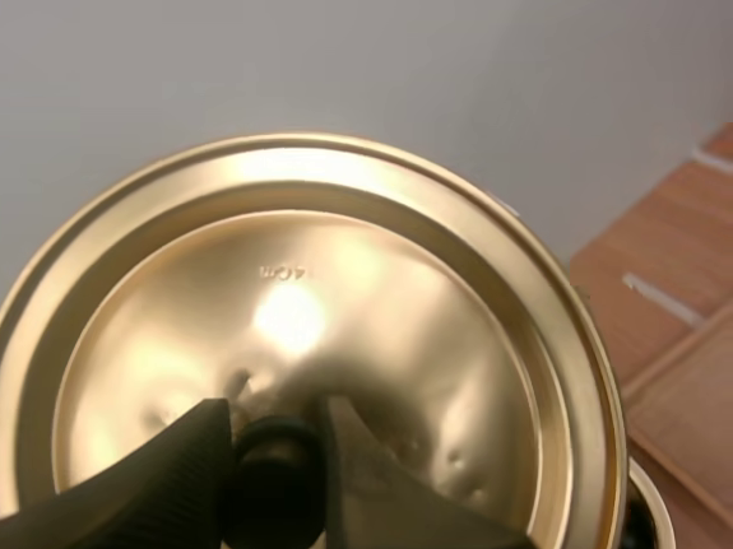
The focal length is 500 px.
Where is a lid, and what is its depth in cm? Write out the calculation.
Position in the image: (269, 273)
Endpoints: (3, 308), (616, 394)
Span in pixels = √((616 - 3)² + (394 - 308)²) = 619 px
Real span ≈ 16.0 cm
Depth = focal length × real span / span in pixels = 500 × 16.0 / 619 = 12.9 cm
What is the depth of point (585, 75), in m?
0.406
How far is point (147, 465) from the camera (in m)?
0.087
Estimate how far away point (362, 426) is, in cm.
10.8
